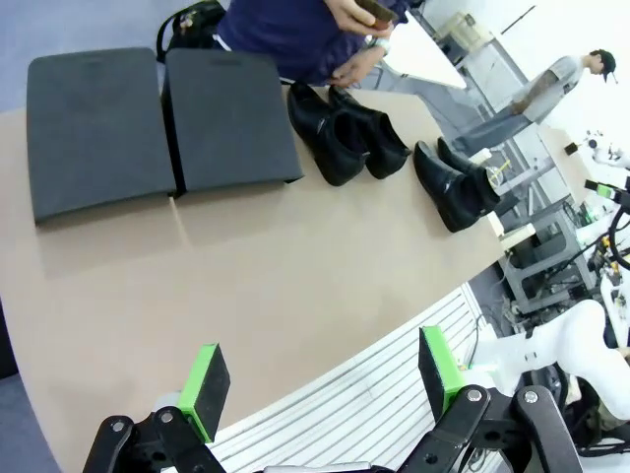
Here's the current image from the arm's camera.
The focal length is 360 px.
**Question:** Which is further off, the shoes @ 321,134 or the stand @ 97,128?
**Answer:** the shoes

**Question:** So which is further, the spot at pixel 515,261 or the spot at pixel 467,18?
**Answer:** the spot at pixel 467,18

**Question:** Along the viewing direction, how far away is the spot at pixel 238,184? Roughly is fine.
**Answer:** 55 cm

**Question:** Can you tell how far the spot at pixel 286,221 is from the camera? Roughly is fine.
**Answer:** 64 cm

